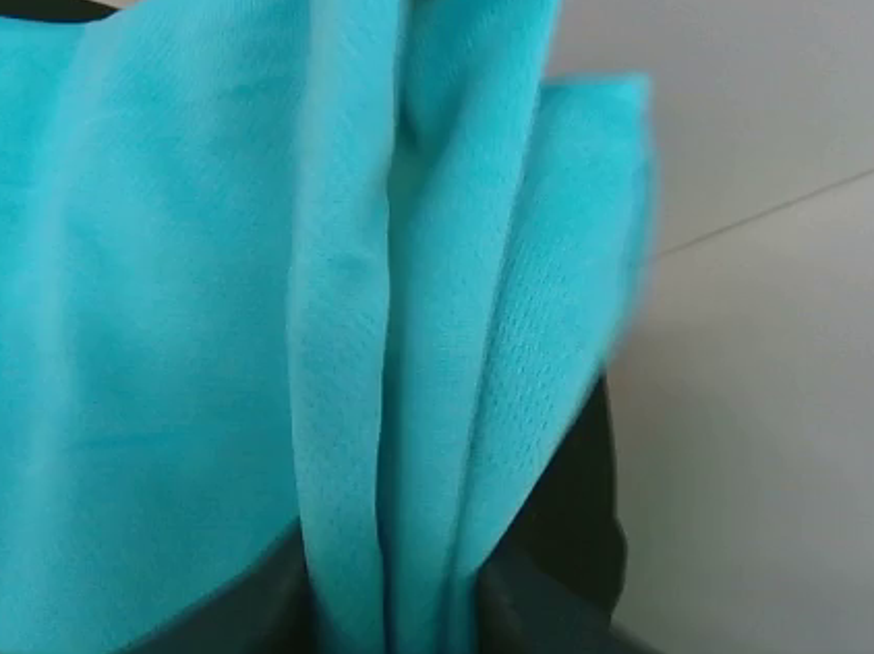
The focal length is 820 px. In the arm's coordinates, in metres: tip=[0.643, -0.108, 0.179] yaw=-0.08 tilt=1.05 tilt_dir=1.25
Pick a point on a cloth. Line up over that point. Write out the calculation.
Cloth: at (199, 268)
Where the gripper would land: (393, 521)
Error right in the image: about -0.032 m
Error up in the image: about 0.054 m
Image right, in the arm's axes = (cos(yaw), sin(yaw)) = (cos(-0.08), sin(-0.08)) = (0.997, -0.080)
Image up, in the arm's axes = (-sin(yaw), cos(yaw)) = (0.080, 0.997)
Move = error right * image right + error up * image up = -0.032 * (0.997, -0.080) + 0.054 * (0.080, 0.997) = (-0.028, 0.056) m
Target = tip + move = (0.643, -0.108) + (-0.028, 0.056) = (0.615, -0.052) m
Length of the move = sqrt((-0.028)^2 + 0.056^2) = 0.063 m
Lined up already (within 0.02 m)? 0.063 >= 0.02, so no
